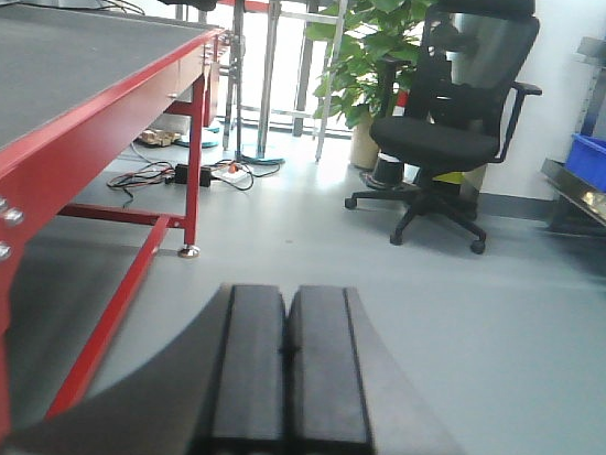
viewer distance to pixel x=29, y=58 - 91.1 centimeters
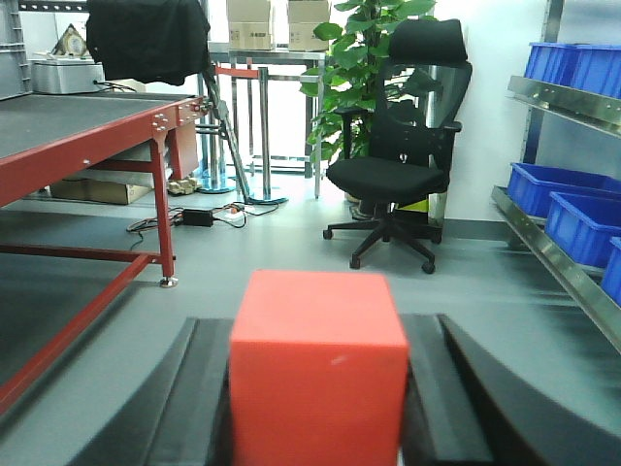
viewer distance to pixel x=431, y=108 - 240.9 centimeters
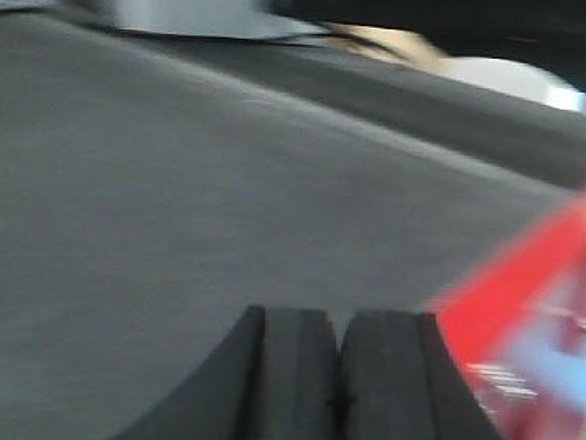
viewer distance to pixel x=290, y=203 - 55.5 centimeters
